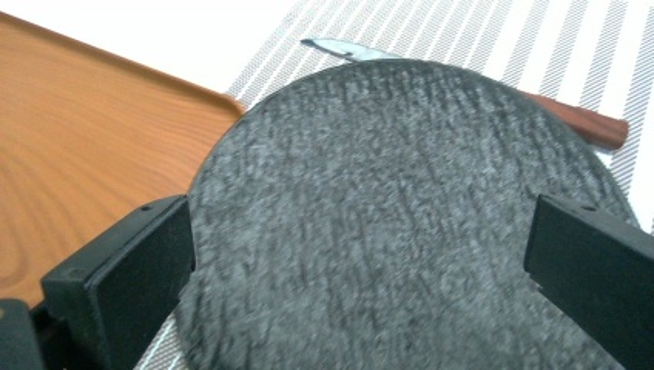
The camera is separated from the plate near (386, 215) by 167 millimeters.
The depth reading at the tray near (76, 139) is 223 millimeters.
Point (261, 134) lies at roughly 186 millimeters from the camera.
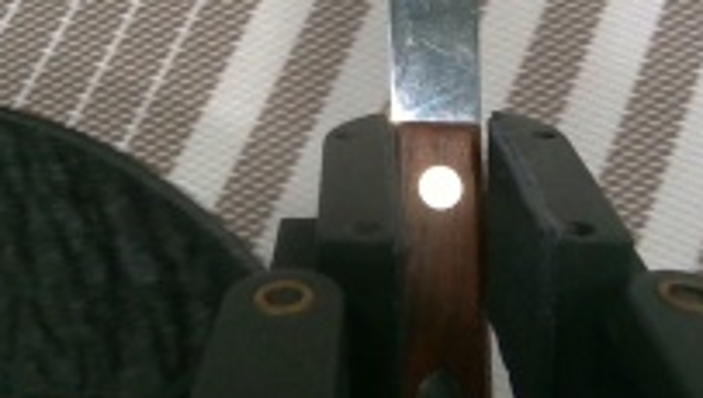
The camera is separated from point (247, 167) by 153 millimeters.
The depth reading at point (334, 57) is 156 millimeters.
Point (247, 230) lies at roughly 151 millimeters from the camera.
